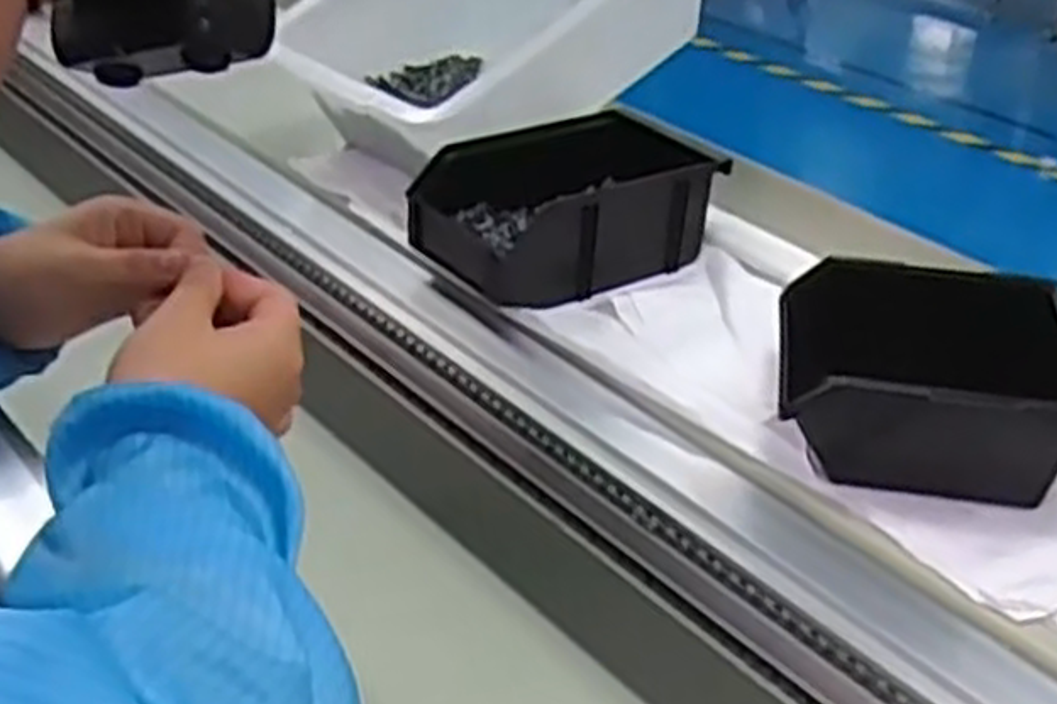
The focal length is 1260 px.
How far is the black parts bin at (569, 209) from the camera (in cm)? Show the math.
Edge pixels: (407, 237), (731, 167)
True span ~ 19.3 cm
Apparent span = sqrt((731 - 407)**2 + (237 - 167)**2) = 331 px
Depth = focal length * true span / apparent span = 1260 * 19.3 / 331 = 73.5 cm
